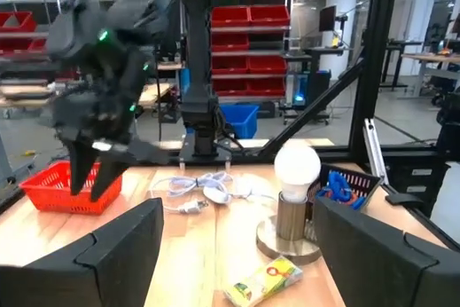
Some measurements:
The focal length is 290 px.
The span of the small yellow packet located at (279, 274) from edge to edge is 3.2 centimeters.
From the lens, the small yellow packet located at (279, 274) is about 34.5 centimeters away.
